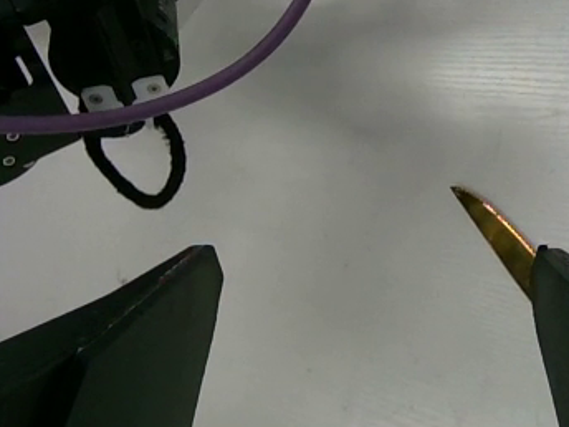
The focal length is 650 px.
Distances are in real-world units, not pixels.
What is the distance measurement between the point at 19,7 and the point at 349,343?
10.37 inches

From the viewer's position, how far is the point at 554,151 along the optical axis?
336 mm

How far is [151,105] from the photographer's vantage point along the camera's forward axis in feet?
0.940

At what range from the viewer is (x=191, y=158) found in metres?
0.539

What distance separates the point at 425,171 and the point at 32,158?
215 mm

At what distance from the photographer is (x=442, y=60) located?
391mm

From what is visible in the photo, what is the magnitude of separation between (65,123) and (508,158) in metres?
0.229

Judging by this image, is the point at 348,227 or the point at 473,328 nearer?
the point at 473,328

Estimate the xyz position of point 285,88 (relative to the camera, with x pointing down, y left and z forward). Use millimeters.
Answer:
(-92, -1, 478)

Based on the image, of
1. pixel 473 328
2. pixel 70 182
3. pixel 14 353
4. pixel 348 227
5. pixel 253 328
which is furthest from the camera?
pixel 70 182

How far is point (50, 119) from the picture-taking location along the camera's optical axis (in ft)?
0.906

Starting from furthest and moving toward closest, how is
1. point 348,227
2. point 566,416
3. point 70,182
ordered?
point 70,182
point 348,227
point 566,416

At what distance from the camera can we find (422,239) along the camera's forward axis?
387 millimetres

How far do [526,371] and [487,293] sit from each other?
46 mm

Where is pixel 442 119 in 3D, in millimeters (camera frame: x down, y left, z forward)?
(-57, -96, 386)

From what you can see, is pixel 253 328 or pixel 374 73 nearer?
pixel 374 73

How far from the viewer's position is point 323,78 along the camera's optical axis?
0.454 meters

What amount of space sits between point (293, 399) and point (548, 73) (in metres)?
0.261

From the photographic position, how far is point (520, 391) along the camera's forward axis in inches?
13.25

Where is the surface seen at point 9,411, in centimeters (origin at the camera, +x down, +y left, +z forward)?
(2.0, 2.8, 7.3)

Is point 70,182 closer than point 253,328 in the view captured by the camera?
No

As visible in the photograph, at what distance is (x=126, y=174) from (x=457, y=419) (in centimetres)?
36.2

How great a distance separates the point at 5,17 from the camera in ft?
0.906
